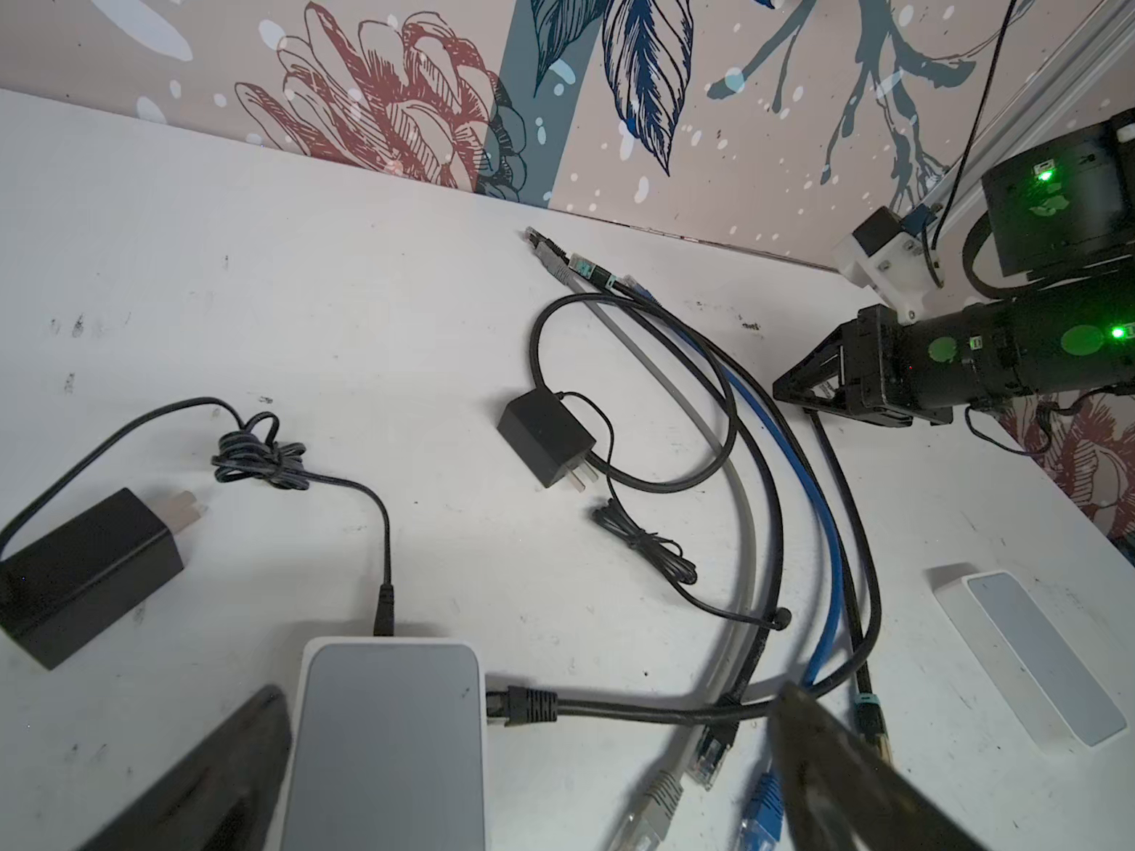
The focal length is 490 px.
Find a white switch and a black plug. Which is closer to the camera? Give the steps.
White switch: at (389, 754), depth ≈ 17.2 cm
Black plug: at (515, 705), depth ≈ 20.3 cm
Comparison: 17.2 < 20.3
Closer: white switch
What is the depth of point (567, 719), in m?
0.221
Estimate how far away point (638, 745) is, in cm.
22.5
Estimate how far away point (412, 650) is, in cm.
19.5
